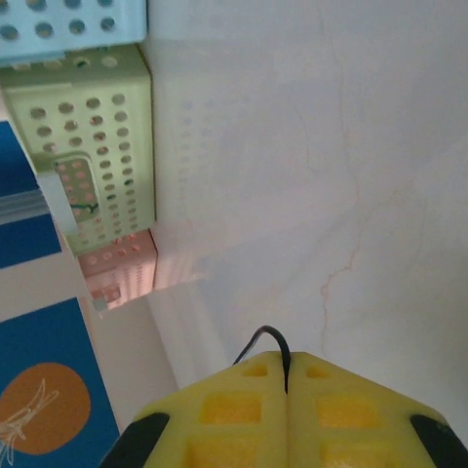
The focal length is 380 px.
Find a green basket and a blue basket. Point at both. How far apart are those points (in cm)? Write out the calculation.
Green basket: at (78, 107), depth ~ 22.5 cm
Blue basket: at (16, 31), depth ~ 18.0 cm
Gap in the image plane ~ 2.2 cm
Depth gap = 22.5 - 18.0 = 4.5 cm
Distance = sqrt(gap in the image plane**2 + depth gap**2) = sqrt(2.2**2 + 4.5**2) = 5.0 cm
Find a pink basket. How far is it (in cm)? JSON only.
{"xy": [117, 270], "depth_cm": 42.3}
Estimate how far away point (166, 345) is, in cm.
73.9
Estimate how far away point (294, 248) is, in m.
0.14
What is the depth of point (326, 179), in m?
0.11
